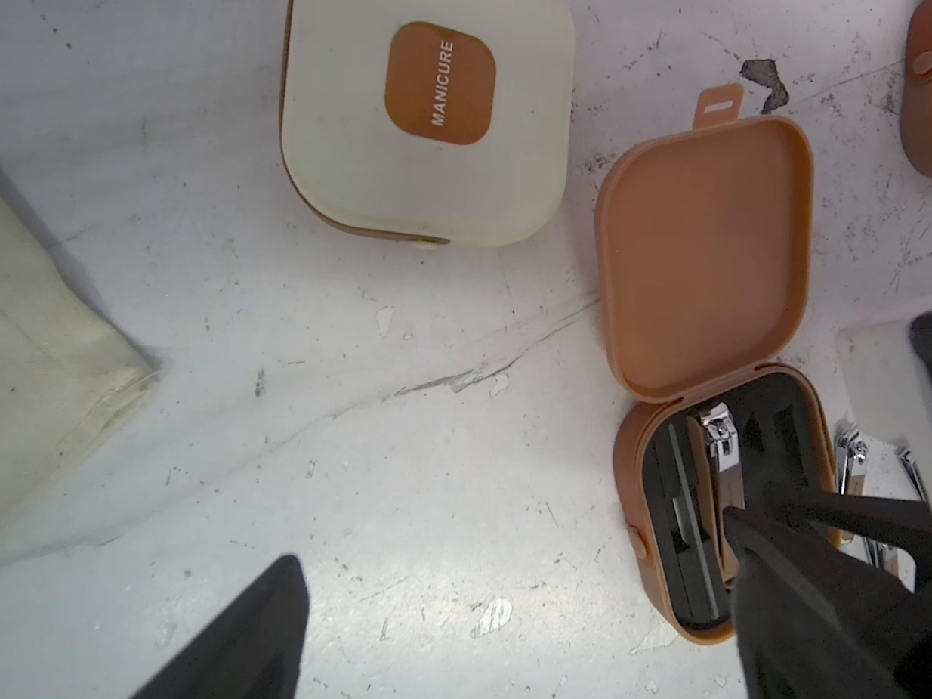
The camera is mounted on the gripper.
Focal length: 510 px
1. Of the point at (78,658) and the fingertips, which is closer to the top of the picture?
The fingertips.
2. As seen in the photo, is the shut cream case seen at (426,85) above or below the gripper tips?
Above.
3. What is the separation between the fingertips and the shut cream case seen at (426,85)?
Roughly 161 millimeters.
